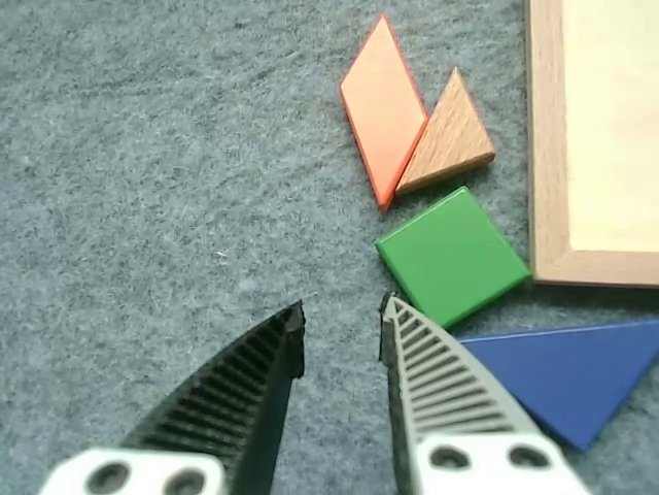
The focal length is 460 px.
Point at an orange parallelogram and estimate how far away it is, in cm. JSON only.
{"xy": [383, 108], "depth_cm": 16.2}
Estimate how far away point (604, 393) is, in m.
0.128
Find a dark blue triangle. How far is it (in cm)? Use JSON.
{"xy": [571, 372], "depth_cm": 13.1}
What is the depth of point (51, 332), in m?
0.183
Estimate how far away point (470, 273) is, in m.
0.144
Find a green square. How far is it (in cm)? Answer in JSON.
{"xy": [453, 255], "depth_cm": 14.6}
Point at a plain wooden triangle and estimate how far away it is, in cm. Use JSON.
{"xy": [448, 139], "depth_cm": 15.4}
